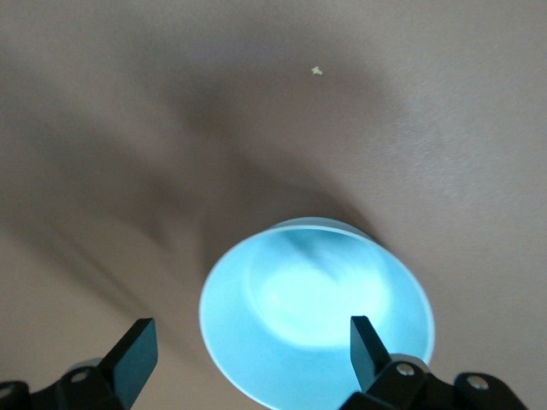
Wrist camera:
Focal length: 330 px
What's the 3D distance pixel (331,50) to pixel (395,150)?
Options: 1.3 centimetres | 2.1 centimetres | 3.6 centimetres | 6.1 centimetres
6.1 centimetres
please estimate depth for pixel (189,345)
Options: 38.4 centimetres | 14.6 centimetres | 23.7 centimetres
23.7 centimetres
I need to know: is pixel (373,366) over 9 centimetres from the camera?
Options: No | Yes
Yes
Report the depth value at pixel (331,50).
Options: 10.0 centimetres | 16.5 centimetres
16.5 centimetres
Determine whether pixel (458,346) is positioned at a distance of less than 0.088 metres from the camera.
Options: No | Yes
No
